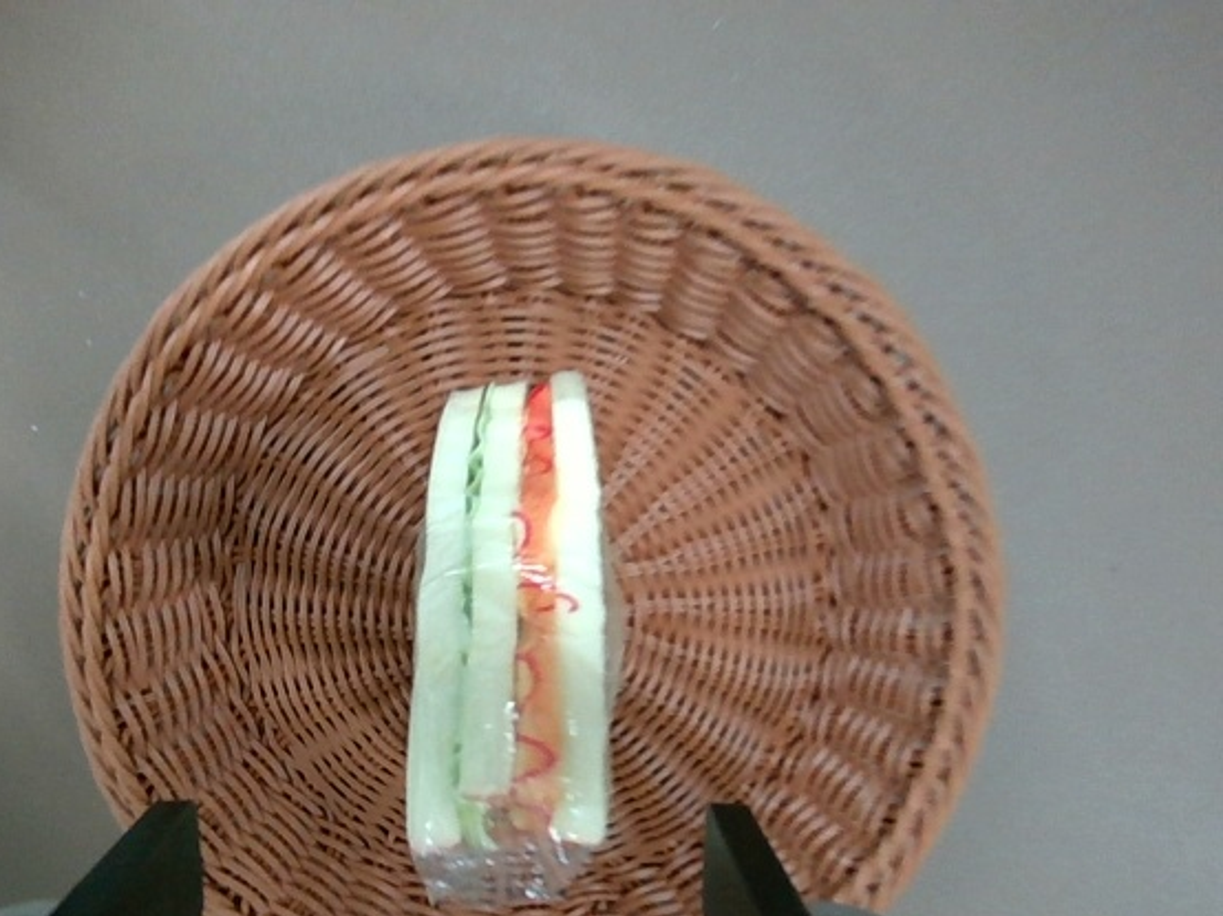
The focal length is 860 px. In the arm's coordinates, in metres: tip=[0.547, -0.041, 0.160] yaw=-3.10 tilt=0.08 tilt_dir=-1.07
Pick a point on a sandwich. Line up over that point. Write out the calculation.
Sandwich: at (517, 641)
Where the gripper would land: (474, 753)
Offset right in the image ≈ 0.010 m
Offset up in the image ≈ 0.023 m
Image right, in the arm's axes = (cos(yaw), sin(yaw)) = (cos(-3.10), sin(-3.10)) = (-0.999, -0.042)
Image up, in the arm's axes = (-sin(yaw), cos(yaw)) = (0.042, -0.999)
Move = offset right × image right + offset up × image up = 0.010 × (-0.999, -0.042) + 0.023 × (0.042, -0.999) = (-0.009, -0.023) m
New position = tip + move = (0.547, -0.041) + (-0.009, -0.023) = (0.538, -0.064) m
Length of the move = √((-0.009)² + (-0.023)²) = 0.025 m
Lined up before the move (within 0.02 m)? 0.025 ≥ 0.02, so no
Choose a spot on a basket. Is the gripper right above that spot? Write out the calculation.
Basket: at (804, 442)
Where the gripper would land: (474, 753)
Offset right in the image ≈ 0.106 m
Offset up in the image ≈ 0.072 m
Image right, in the arm's axes = (cos(yaw), sin(yaw)) = (cos(-3.10), sin(-3.10)) = (-0.999, -0.042)
Image up, in the arm's axes = (-sin(yaw), cos(yaw)) = (0.042, -0.999)
Move = offset right × image right + offset up × image up = 0.106 × (-0.999, -0.042) + 0.072 × (0.042, -0.999) = (-0.103, -0.076) m
New position = tip + move = (0.547, -0.041) + (-0.103, -0.076) = (0.444, -0.117) m
Length of the move = √((-0.103)² + (-0.076)²) = 0.128 m
Lined up (within 0.02 m)? 0.128 ≥ 0.02, so no
